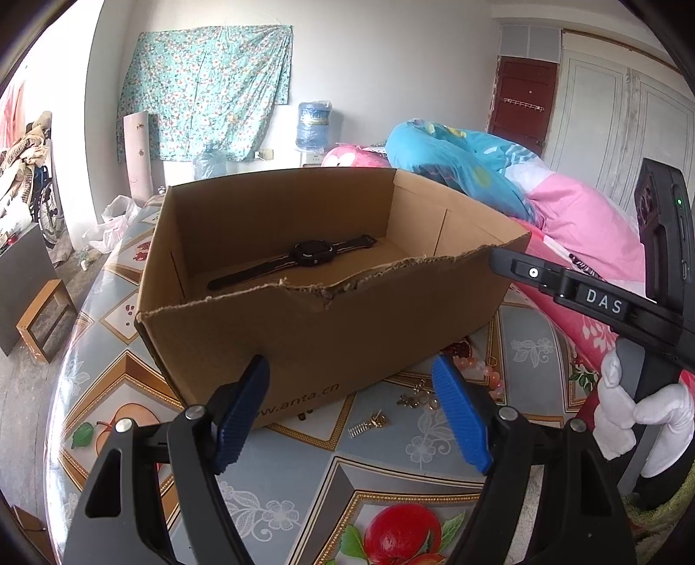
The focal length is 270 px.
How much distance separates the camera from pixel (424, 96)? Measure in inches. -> Approximately 76.2 in.
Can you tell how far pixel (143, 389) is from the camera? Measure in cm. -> Maybe 15.7 cm.
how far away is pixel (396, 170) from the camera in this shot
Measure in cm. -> 33.5 cm.
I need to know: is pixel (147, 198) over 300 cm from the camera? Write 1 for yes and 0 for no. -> 0
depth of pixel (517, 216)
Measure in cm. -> Close to 52.7 cm.
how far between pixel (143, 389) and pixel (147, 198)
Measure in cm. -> About 193.3 cm.
